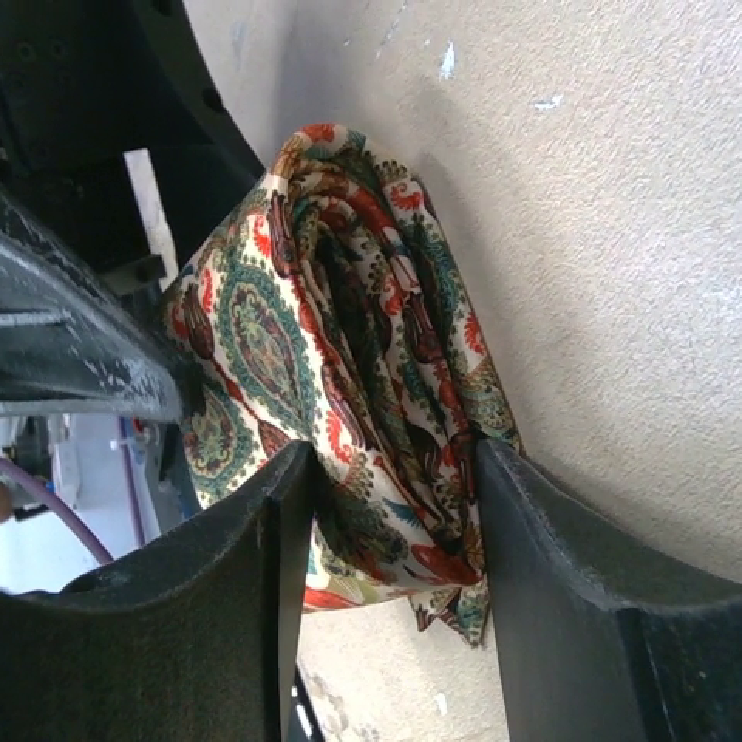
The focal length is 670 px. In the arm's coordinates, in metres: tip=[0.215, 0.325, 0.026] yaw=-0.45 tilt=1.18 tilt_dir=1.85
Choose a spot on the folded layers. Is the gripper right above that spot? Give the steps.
Folded layers: pixel (356, 388)
Spot straight below the gripper: (473, 439)
Offset right in the image ≈ 0.009 m (measured parallel to the ground, though from here the point appears left of the landing spot)
Offset up in the image ≈ 0.016 m
Image right, in the arm's axes = (cos(yaw), sin(yaw)) = (cos(-0.45), sin(-0.45)) = (0.900, -0.435)
Image up, in the arm's axes = (-sin(yaw), cos(yaw)) = (0.435, 0.900)
Move = offset right · image right + offset up · image up = 0.009 · (0.900, -0.435) + 0.016 · (0.435, 0.900) = (0.015, 0.010) m
Goal = tip + move = (0.215, 0.325) + (0.015, 0.010) = (0.230, 0.335) m
Distance to move = √(0.015² + 0.010²) = 0.018 m
Lined up (within 0.02 m)? 0.018 < 0.02, so yes
